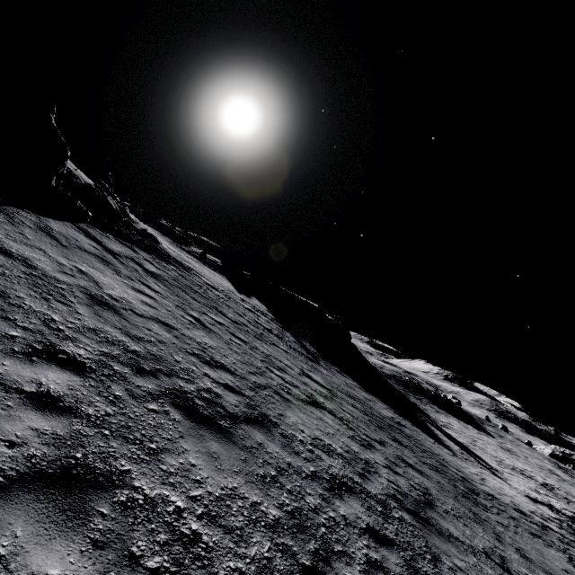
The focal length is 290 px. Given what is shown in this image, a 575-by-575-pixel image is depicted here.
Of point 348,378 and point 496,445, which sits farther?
point 496,445

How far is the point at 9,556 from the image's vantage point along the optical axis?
7.16ft

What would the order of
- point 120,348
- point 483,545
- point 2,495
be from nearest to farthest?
point 2,495 < point 120,348 < point 483,545

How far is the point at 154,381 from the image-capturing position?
18.1 feet

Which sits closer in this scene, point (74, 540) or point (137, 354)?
point (74, 540)

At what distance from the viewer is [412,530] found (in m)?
6.26

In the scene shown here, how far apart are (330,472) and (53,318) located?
21.2 feet

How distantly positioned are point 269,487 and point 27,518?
3.23 meters

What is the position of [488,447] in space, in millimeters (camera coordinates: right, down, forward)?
(22415, 17902, 32094)

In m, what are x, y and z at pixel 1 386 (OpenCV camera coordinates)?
(-3.43, 1.19, 3.44)

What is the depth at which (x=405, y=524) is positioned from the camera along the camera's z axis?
20.7 feet

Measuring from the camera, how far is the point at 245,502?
410 cm

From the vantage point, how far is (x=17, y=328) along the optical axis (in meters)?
4.54

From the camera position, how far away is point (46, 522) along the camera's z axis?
8.23 ft

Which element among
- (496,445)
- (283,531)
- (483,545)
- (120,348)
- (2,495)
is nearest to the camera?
(2,495)

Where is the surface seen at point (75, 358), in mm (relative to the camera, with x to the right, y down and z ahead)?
(-3476, 1168, 4703)

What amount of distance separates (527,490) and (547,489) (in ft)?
25.9

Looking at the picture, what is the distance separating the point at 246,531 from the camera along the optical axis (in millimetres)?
3668

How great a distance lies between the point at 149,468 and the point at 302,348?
17.4m

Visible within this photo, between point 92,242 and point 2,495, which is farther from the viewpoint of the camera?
point 92,242

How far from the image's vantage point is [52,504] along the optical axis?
8.73ft

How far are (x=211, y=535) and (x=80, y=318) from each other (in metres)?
4.85

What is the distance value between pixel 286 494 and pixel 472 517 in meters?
8.59
